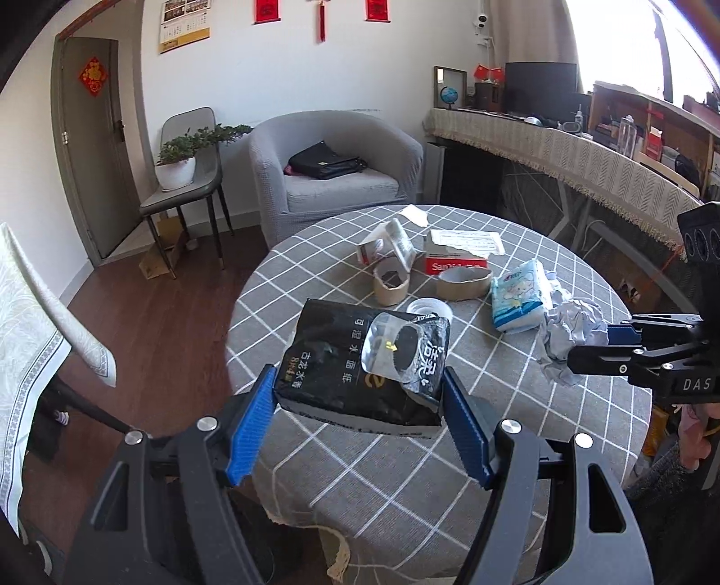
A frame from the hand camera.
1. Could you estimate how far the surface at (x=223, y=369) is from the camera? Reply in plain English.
The depth is 81.6 cm.
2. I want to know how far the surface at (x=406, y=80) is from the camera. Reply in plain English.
Its depth is about 127.6 cm.
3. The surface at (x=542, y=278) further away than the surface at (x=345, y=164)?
No
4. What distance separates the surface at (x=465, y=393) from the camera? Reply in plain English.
I'd say 9.3 cm.
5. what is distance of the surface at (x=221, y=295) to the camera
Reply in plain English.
It's 111.3 cm away.
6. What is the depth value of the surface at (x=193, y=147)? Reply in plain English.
Around 94.6 cm.
